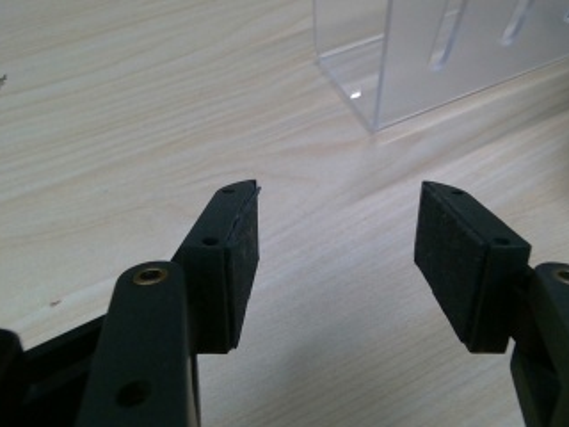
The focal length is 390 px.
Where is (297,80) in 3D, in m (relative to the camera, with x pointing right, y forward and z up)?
(0.008, 0.212, 0.073)

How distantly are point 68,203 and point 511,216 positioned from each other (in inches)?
7.62

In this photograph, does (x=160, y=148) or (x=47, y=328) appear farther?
(x=160, y=148)

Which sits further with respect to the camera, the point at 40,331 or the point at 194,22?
the point at 194,22

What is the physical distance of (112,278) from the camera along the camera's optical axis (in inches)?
6.23

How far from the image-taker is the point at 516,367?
73mm

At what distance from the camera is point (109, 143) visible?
7.84 inches

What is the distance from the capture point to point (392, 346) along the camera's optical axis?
5.20 inches

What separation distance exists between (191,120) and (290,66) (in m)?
0.064

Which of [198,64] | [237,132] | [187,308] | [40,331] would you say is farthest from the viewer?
[198,64]

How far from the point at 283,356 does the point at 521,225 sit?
10.9 centimetres

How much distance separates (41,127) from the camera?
0.210m

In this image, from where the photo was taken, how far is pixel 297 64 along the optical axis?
0.219 meters

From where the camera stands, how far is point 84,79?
229 millimetres

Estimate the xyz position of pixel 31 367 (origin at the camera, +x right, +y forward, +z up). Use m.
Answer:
(-0.041, 0.066, -0.025)

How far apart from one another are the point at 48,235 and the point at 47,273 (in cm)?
1.8

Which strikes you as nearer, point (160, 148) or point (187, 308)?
point (187, 308)

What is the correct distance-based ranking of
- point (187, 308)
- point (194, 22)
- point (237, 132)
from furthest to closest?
point (194, 22)
point (237, 132)
point (187, 308)

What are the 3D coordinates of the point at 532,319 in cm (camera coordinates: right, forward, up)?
(4.7, 7.0, -2.0)

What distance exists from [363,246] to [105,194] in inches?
4.65

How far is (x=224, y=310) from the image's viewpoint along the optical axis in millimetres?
81

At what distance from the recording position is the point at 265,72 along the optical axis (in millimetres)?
218

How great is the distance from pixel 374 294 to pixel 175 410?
0.106 meters
